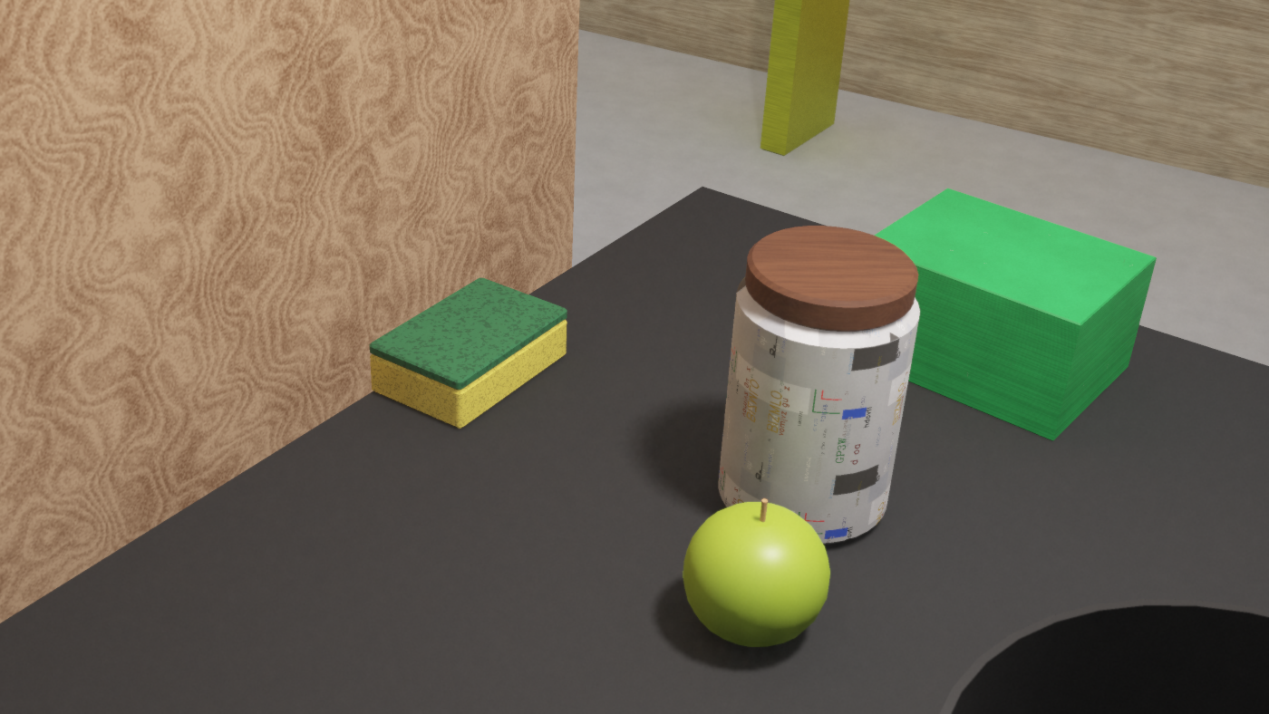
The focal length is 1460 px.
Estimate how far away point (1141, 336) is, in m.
0.870
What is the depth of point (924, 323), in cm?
79.1
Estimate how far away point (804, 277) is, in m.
0.632
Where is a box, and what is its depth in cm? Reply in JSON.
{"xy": [1018, 310], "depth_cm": 75.1}
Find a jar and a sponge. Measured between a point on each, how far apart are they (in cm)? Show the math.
Jar: at (819, 376), depth ≈ 63.0 cm
Sponge: at (468, 351), depth ≈ 76.2 cm
Difference in the image plane ≈ 16.7 cm
Depth difference = 76.2 − 63.0 = 13.2 cm
Total distance = √(difference in the image plane² + depth difference²) = √(16.7² + 13.2²) = 21.3 cm
